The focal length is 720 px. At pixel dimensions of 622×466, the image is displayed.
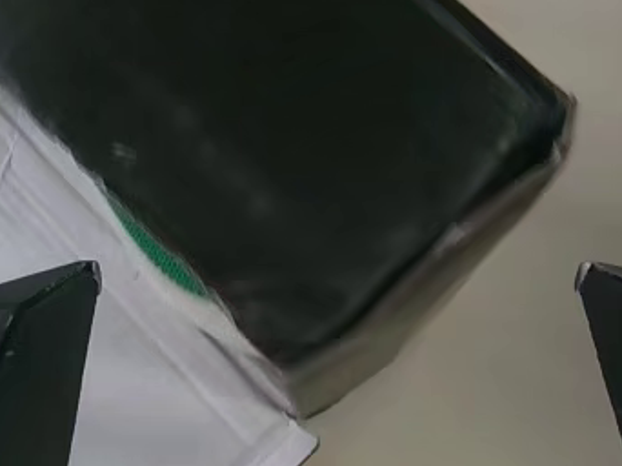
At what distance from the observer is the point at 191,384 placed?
0.221 metres

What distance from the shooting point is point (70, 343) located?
3.55 inches

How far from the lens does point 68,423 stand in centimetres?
8.7

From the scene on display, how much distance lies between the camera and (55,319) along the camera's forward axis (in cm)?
8.5

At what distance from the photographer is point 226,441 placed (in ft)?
0.701

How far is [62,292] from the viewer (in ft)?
0.288

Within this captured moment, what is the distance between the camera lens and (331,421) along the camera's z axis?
219 mm

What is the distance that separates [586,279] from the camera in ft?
0.341
